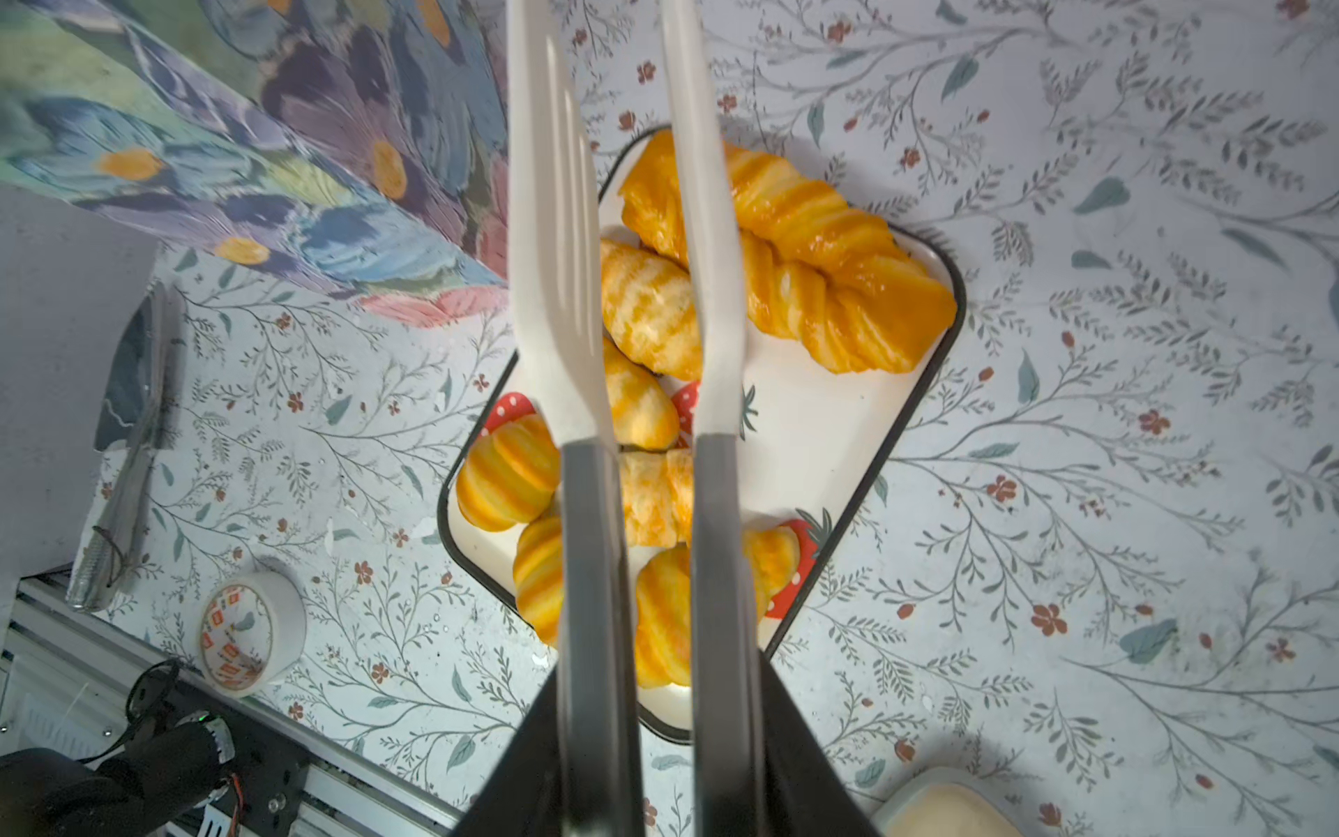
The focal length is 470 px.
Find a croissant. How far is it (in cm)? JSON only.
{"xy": [509, 472], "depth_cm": 32.7}
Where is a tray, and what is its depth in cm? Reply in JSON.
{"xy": [816, 434], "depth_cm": 32.4}
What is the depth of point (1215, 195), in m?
0.283
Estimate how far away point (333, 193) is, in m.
0.233
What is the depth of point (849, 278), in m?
0.292
